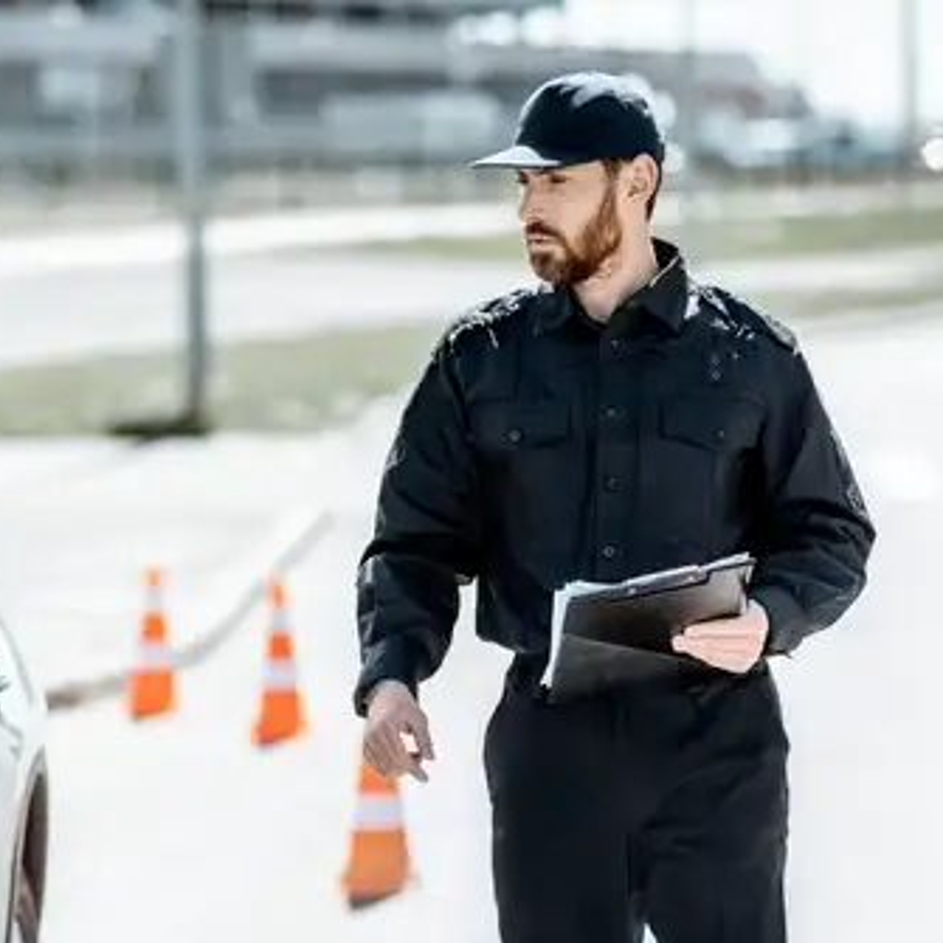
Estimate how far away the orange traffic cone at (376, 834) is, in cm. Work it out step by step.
Edge pixels: (376, 771), (354, 908)
True size ~ 36.1 cm
Apparent size = sqrt((376 - 354)**2 + (908 - 771)**2) = 139 px
Focal length ~ 3550 px
Distance from the camera = focal length * true size / apparent size = 3550 * 36.1 / 139 = 922.0 cm
